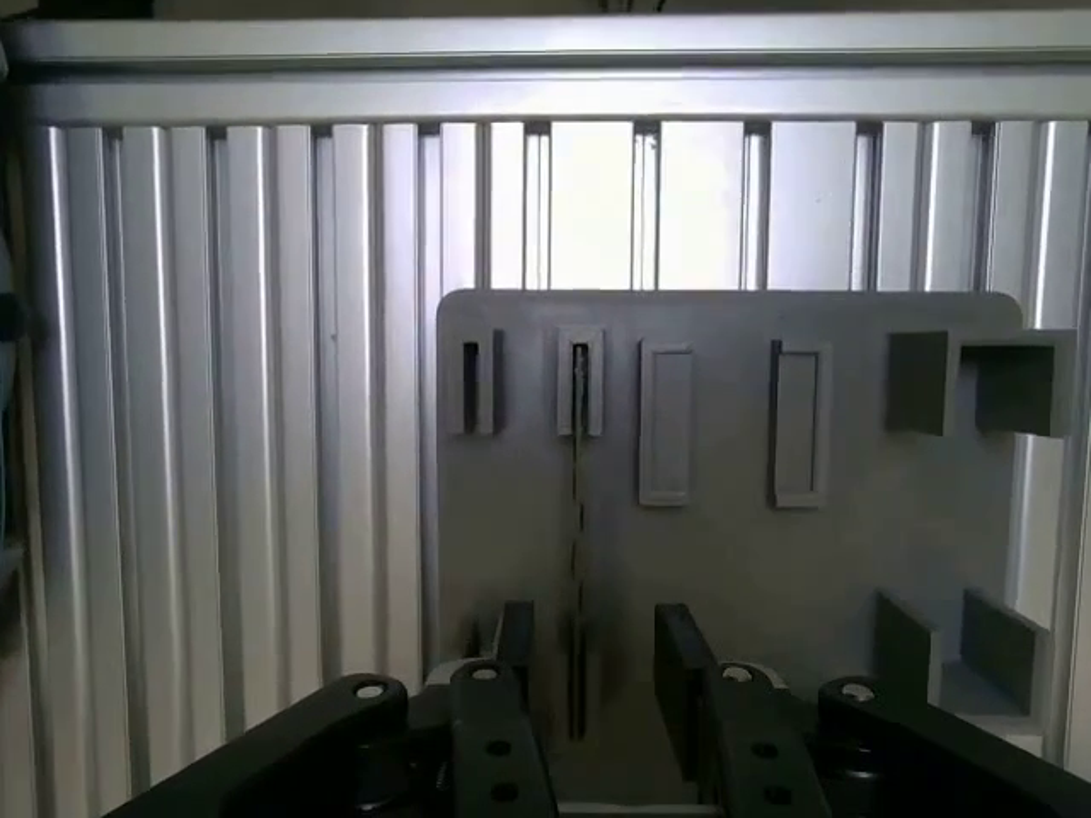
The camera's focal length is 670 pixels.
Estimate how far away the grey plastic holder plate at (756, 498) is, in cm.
24.4
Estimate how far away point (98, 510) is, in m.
0.262
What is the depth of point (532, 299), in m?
0.240
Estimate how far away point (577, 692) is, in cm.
24.9
